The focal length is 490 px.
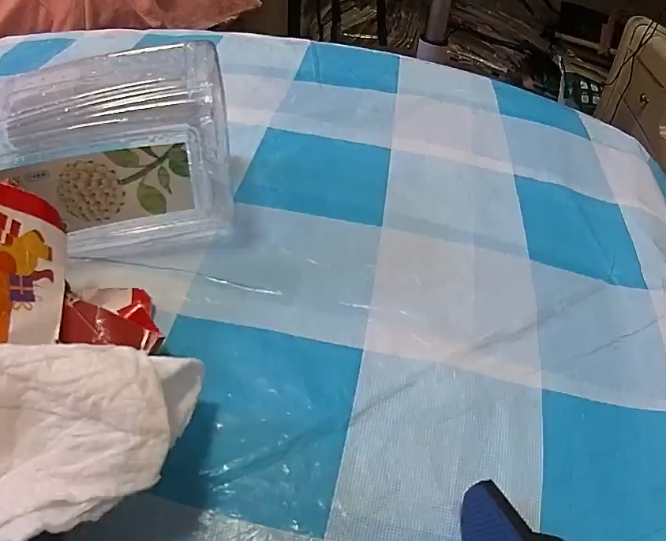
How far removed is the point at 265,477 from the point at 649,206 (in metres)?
0.22

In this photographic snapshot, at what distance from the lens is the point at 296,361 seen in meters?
0.13

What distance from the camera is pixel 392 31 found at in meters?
1.25

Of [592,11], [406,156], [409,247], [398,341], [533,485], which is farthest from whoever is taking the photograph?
[592,11]

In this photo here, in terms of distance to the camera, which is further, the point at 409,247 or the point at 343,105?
the point at 343,105

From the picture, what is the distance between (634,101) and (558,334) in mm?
1029

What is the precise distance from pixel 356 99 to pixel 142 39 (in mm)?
160

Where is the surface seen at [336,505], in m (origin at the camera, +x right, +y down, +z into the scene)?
(0.002, 0.054, 0.103)

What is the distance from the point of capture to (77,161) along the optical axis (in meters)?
0.12

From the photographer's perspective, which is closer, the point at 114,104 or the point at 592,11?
the point at 114,104

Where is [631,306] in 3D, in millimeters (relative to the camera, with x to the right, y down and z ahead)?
(114, 8, 160)

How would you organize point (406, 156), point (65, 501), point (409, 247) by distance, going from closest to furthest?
point (65, 501), point (409, 247), point (406, 156)

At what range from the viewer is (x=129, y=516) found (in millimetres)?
94

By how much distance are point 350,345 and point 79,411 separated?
0.252 feet

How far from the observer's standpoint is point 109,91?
12.7cm

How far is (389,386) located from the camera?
127 mm

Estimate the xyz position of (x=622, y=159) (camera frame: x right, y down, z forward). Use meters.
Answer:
(0.163, -0.068, 0.234)

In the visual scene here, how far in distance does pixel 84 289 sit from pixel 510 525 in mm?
133

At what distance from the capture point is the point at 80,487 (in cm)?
7.3

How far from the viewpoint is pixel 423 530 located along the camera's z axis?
101mm

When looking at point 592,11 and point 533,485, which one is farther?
point 592,11

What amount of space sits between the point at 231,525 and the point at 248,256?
85mm

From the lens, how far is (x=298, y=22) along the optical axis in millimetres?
1209
